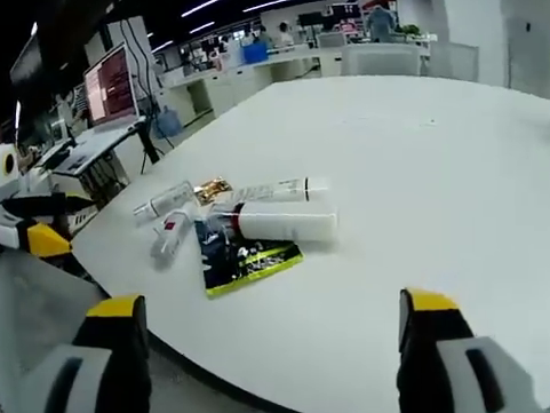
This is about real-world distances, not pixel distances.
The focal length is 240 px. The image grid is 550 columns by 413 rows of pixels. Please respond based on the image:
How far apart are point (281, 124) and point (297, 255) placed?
449 mm

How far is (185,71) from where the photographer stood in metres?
3.208

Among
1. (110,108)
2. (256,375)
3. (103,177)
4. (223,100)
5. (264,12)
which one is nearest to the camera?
(256,375)

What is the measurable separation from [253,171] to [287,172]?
0.071m

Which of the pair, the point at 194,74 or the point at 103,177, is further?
the point at 194,74

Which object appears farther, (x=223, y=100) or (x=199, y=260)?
(x=223, y=100)

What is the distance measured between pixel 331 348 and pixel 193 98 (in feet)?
13.377

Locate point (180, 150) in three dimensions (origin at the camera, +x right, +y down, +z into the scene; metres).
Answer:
(-0.282, -0.163, 0.660)

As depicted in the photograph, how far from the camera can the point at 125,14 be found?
2647 mm

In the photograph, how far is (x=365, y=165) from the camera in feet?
1.265

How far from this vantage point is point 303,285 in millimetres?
243

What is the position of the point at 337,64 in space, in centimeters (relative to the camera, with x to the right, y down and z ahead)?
(61.3, -135.2, 196.2)

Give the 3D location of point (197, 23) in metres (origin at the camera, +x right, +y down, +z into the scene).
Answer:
(-1.821, -4.226, 4.178)

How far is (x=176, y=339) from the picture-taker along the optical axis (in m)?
0.216

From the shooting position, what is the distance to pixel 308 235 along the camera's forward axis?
0.280m

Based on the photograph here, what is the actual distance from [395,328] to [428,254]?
97 mm

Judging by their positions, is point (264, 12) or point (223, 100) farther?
point (264, 12)

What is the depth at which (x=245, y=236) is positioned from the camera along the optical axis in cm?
30.1

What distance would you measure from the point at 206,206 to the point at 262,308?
0.732 ft

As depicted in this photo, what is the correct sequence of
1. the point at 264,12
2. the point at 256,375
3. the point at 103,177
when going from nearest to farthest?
1. the point at 256,375
2. the point at 103,177
3. the point at 264,12

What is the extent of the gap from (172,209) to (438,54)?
6.456 feet

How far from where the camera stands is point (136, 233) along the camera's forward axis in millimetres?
382

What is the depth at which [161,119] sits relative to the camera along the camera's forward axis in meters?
3.085
